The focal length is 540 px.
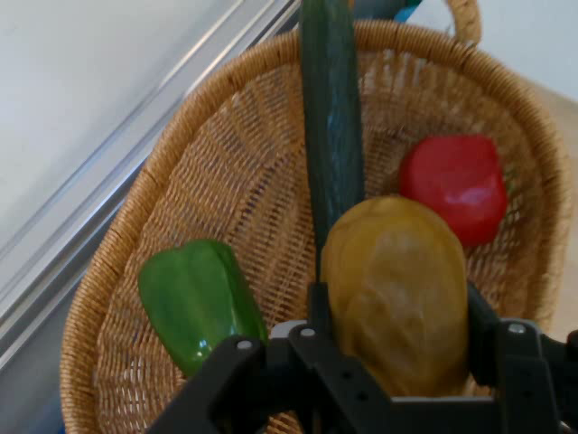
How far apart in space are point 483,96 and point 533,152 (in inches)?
2.26

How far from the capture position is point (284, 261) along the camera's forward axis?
40.0cm

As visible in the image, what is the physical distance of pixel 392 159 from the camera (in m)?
0.421

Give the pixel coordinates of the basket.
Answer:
(117, 245)

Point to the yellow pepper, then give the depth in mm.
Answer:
(398, 294), 150 mm

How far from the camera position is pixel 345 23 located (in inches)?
14.24

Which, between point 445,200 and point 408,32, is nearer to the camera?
point 445,200

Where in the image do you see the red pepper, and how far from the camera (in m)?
[454,184], 0.329 m

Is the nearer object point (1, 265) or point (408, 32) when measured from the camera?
point (408, 32)

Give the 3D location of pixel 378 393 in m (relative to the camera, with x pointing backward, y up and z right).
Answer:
(-0.104, -0.033, 0.017)

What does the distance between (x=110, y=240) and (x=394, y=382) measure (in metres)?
0.256

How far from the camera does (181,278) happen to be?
0.333 metres

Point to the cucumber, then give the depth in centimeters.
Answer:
(332, 117), 35.2 centimeters

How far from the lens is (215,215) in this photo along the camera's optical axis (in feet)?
1.372

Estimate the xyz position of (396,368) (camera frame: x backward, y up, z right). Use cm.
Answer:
(-14.7, -4.1, 2.9)

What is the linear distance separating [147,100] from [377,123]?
217 millimetres

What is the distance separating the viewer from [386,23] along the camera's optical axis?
0.391m

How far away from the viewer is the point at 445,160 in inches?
13.28

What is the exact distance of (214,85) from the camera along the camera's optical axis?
1.305 ft

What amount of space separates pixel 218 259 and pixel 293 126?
6.01 inches

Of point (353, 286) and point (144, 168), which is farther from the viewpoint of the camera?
point (144, 168)
